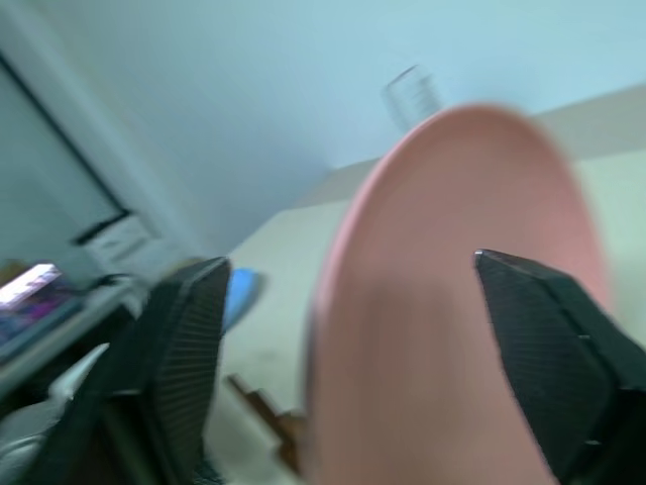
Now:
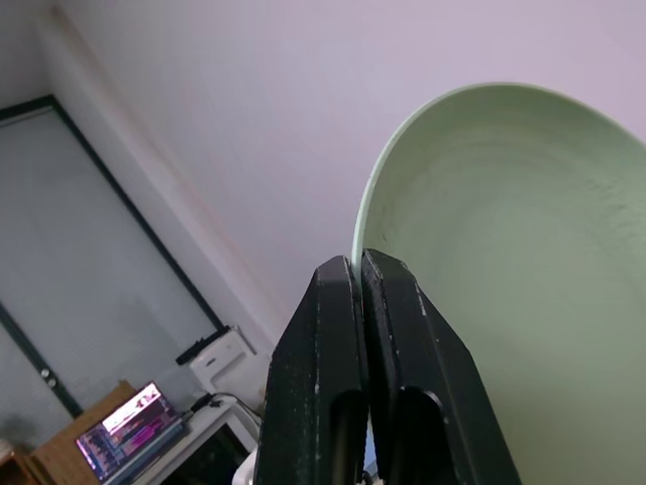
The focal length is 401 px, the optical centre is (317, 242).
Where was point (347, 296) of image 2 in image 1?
on the gripper
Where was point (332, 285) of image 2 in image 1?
on the gripper
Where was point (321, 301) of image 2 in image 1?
on the gripper
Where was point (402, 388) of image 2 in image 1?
on the gripper
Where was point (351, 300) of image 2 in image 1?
on the gripper
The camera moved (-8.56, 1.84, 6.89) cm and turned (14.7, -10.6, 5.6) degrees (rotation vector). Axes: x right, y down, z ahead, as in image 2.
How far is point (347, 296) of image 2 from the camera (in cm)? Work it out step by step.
Same point in image 1: it moves with the camera, so can't triangulate
Depth by eye ≈ 7.5 cm
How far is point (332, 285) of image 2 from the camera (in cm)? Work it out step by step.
Same point in image 1: it moves with the camera, so can't triangulate
Depth by eye ≈ 7.7 cm
